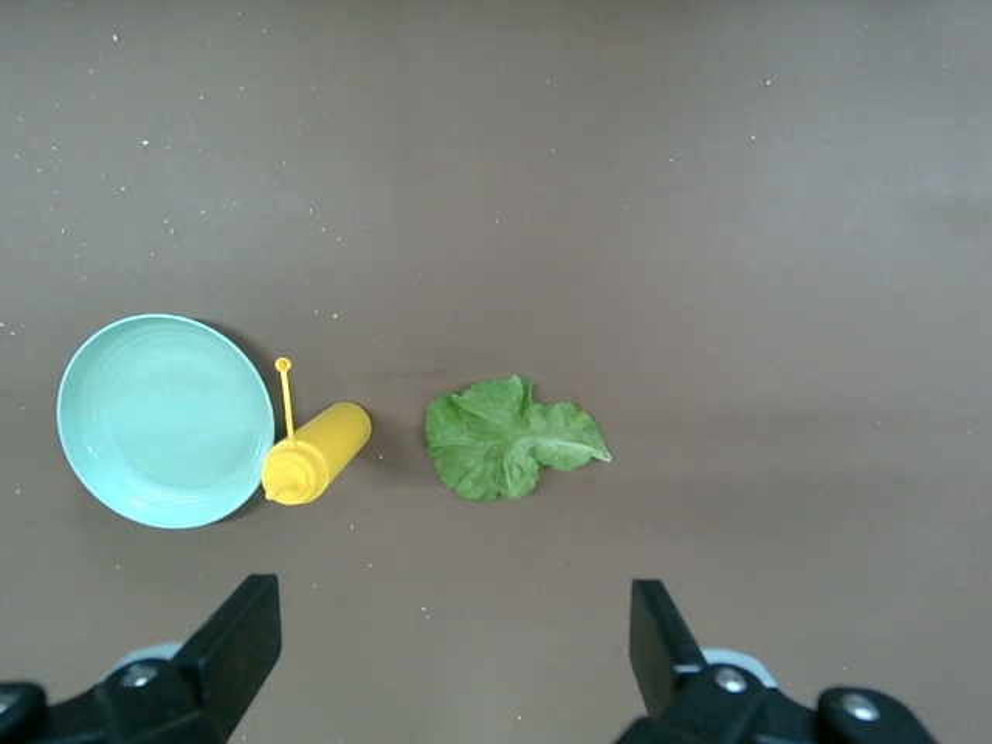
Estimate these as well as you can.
> Let's figure out how wide the green lettuce leaf @ (504, 437) is. In cm, please. No need to be exact.
14 cm.
> Compute the depth of the yellow squeeze bottle @ (318, 451) in camera coordinates. In cm, please. No need to be exact.
42 cm.
> What distance is the mint-green plate @ (163, 417) from the camera at in cm? No need to be exact.
56 cm.
